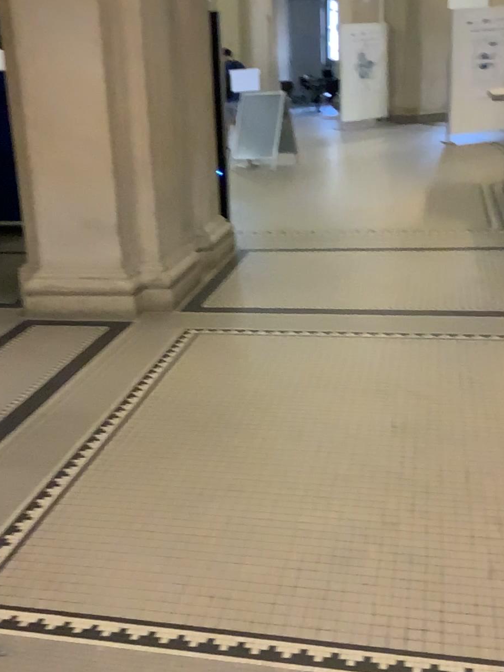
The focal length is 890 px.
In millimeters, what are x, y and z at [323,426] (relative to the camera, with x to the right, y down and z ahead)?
(281, 355, 3547)

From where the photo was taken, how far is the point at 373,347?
443cm

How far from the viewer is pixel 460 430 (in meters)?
3.47

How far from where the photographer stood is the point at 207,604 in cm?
244

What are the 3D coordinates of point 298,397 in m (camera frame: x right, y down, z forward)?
(0.20, 0.26, 3.84)

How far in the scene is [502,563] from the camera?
2.59m

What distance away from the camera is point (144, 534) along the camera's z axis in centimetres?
280

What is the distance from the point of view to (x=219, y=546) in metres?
2.72

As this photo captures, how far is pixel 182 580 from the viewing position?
2.55 m

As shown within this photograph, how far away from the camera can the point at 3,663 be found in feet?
7.29

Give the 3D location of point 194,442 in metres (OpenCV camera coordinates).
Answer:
(-0.22, 0.41, 3.42)

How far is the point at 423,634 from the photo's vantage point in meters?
2.29

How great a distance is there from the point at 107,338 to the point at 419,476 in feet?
6.98
